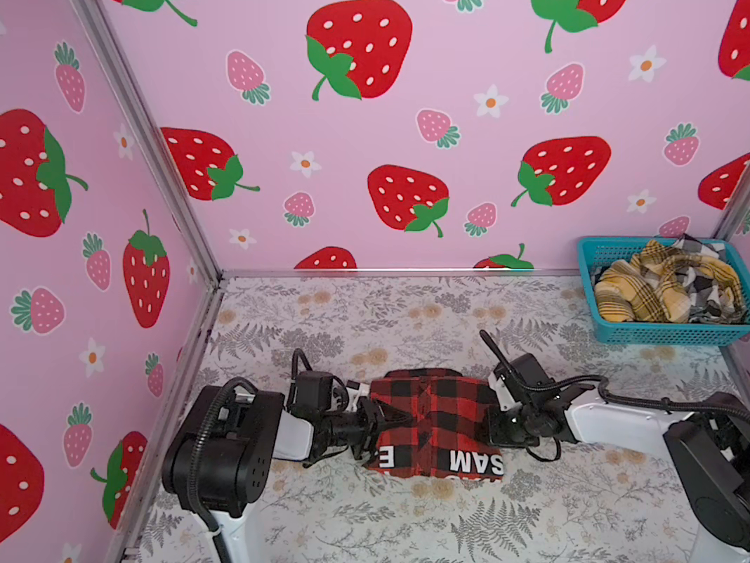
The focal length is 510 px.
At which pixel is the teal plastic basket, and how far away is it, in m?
(642, 292), 1.058 m
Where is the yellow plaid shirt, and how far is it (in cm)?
(648, 287), 105.9 cm
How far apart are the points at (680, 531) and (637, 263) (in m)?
0.565
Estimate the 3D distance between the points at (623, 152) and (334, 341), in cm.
71.8
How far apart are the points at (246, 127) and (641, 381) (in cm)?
92.0
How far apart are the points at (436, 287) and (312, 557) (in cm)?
63.5
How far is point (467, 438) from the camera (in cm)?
92.7
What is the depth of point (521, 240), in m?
1.198
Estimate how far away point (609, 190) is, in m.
1.108
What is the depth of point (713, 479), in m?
0.489
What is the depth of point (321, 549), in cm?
83.8
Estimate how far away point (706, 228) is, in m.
1.174
